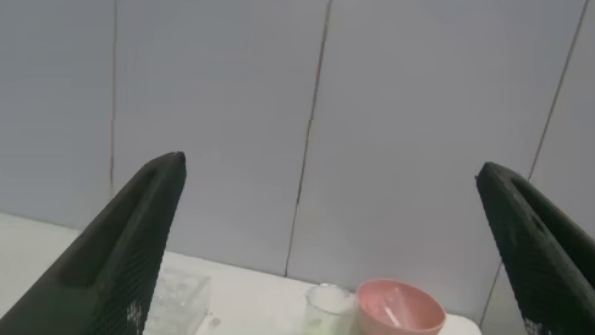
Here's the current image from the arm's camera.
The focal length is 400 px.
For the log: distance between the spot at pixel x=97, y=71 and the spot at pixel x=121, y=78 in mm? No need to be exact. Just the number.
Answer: 52
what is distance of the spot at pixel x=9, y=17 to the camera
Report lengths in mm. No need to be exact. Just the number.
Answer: 775
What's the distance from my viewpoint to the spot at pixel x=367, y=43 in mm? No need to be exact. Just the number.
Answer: 685
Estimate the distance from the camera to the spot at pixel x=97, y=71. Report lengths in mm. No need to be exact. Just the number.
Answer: 773
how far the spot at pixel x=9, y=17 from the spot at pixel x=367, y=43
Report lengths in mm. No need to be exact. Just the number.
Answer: 687
